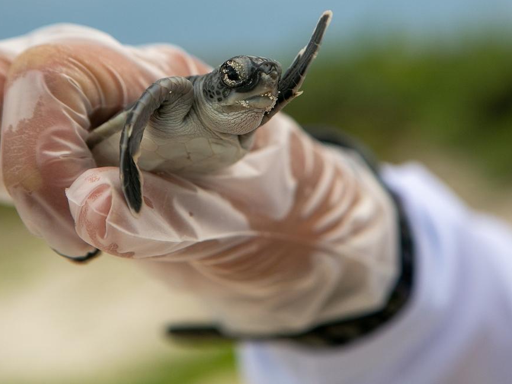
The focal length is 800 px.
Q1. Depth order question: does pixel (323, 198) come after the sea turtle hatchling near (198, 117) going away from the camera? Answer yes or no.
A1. yes

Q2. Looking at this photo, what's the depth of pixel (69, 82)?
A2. 23.1 centimeters

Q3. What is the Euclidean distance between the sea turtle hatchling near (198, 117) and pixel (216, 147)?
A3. 1.3 centimeters

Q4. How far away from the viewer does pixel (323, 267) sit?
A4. 32.0 centimeters

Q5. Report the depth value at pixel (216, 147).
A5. 22.9 centimeters

